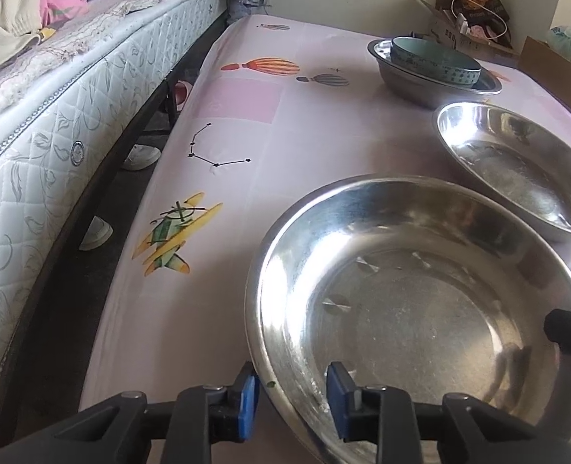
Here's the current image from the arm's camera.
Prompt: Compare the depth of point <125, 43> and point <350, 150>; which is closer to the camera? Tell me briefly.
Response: Point <350, 150>, by the look of it.

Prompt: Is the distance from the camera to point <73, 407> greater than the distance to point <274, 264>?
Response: Yes.

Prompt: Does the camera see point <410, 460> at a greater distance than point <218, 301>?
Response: No.

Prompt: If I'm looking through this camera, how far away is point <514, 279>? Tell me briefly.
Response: Somewhere near 19.5 cm.

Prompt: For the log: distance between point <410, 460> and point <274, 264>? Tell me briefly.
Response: About 12.7 cm.

